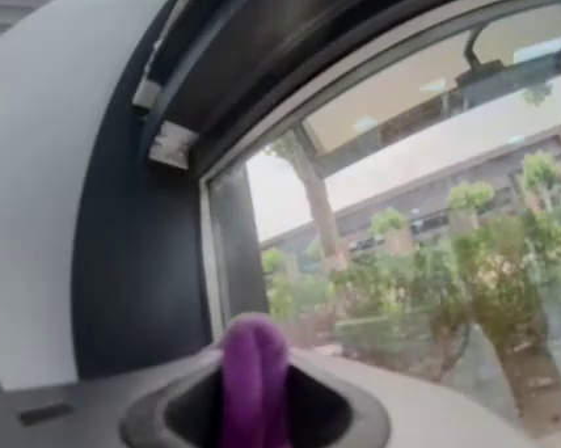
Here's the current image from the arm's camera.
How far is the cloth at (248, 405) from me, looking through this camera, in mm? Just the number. 61
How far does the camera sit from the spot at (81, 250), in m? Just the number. 0.094
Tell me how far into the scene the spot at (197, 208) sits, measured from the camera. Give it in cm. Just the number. 18.7
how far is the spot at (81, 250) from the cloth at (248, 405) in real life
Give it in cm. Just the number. 14.0
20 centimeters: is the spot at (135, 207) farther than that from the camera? No.
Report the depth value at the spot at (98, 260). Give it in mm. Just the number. 101
